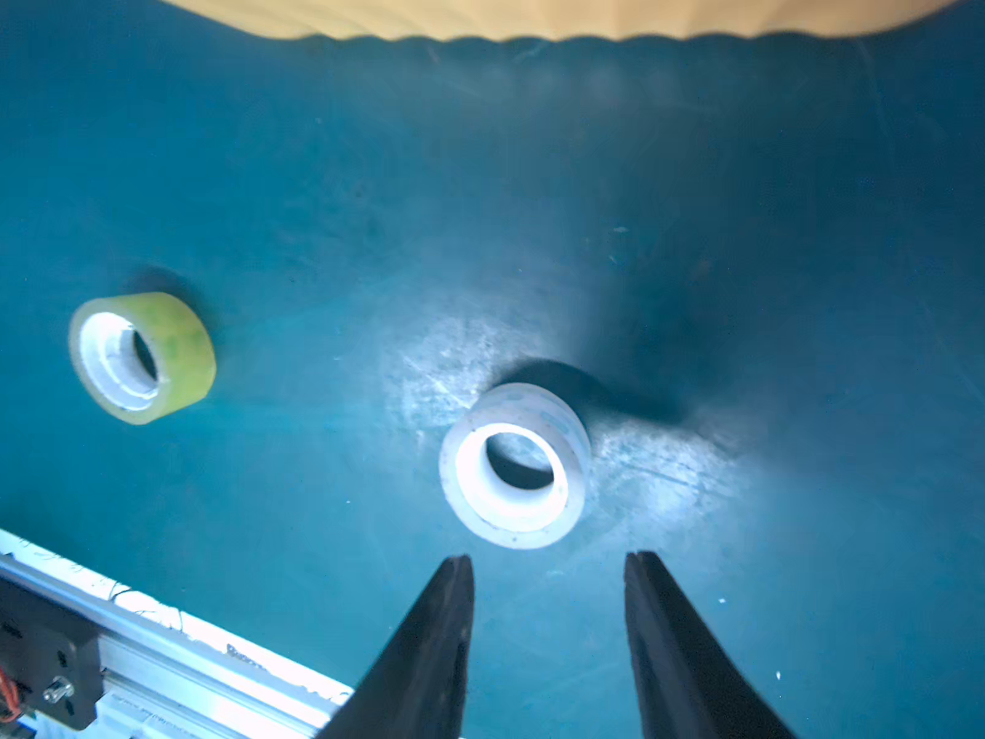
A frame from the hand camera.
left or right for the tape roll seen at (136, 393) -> Left!
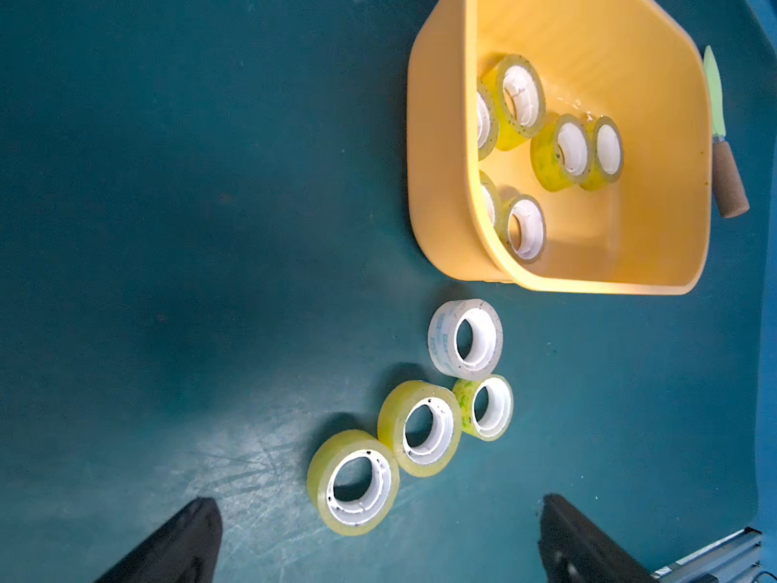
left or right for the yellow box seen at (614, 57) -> Right!
